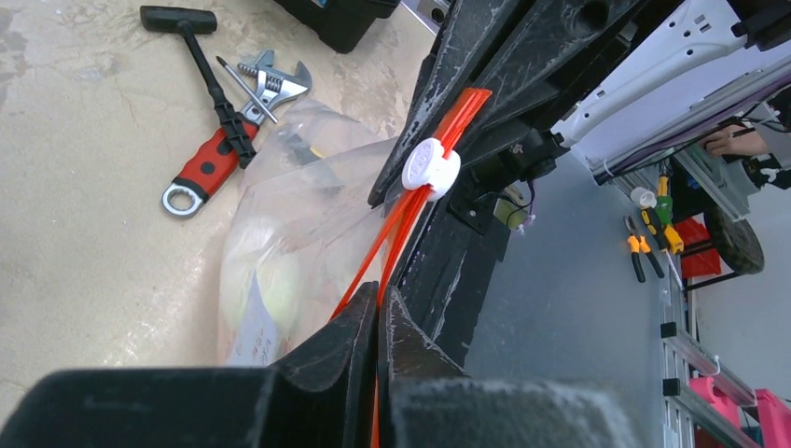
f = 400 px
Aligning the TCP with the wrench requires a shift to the left.
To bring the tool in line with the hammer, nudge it left.
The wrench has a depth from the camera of 47 cm.
